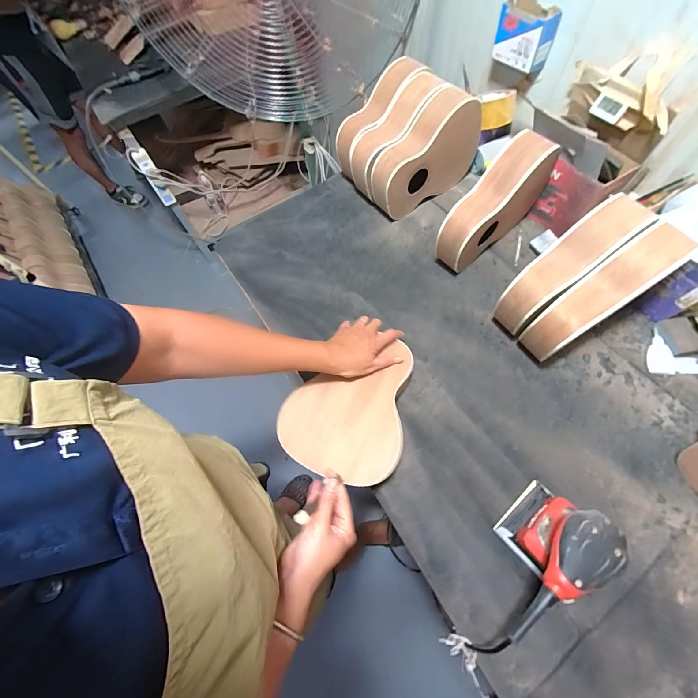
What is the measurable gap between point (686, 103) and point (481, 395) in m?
0.589

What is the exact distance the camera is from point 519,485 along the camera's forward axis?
0.541m

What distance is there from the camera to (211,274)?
1.839 m

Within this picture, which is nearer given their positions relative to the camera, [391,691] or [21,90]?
[391,691]

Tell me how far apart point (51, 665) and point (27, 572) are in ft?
0.148

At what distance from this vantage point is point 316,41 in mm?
919

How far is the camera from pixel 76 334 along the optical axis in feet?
0.869

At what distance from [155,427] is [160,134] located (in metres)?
1.872

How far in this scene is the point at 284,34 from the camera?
918mm

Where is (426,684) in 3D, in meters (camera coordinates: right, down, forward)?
(0.249, 1.072, 1.026)

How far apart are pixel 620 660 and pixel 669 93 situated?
35.16 inches

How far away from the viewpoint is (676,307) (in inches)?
23.30

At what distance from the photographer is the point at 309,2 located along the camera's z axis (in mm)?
798

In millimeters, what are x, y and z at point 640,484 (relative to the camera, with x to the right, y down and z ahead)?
(477, 222, 525)

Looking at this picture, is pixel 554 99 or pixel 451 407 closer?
pixel 451 407

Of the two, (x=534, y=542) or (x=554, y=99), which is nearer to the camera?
(x=534, y=542)

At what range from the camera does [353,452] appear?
0.512 m

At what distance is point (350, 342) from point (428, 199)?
0.494 meters

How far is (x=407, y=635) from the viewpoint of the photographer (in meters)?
1.125

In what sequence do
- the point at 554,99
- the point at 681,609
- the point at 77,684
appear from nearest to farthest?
the point at 77,684 < the point at 681,609 < the point at 554,99

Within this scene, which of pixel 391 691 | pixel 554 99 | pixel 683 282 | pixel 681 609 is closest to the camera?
pixel 681 609

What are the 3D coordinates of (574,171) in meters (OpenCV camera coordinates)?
(0.446, -0.350, 0.635)

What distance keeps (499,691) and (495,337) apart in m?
0.542
